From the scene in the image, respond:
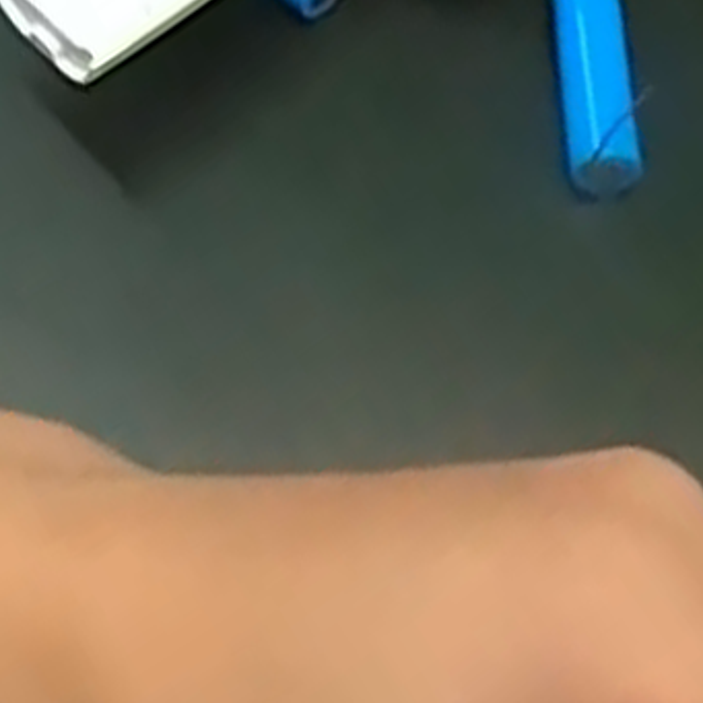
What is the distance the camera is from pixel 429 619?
192 millimetres

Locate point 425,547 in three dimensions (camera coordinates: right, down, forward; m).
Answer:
(0.009, 0.023, 0.198)

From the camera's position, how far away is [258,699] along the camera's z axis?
0.198 meters

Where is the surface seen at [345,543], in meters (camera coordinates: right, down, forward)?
(-0.001, 0.024, 0.205)

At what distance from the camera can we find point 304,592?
0.665ft

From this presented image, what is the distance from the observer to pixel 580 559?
0.191 metres

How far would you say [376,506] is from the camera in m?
0.208

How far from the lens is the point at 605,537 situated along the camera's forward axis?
192mm

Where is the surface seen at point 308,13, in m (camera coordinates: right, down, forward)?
(-0.009, -0.071, 0.341)

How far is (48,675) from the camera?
209 mm

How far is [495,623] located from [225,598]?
37 mm

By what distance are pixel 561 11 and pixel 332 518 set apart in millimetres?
166

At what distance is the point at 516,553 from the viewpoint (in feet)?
0.634

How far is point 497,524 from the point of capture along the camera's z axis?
197 millimetres
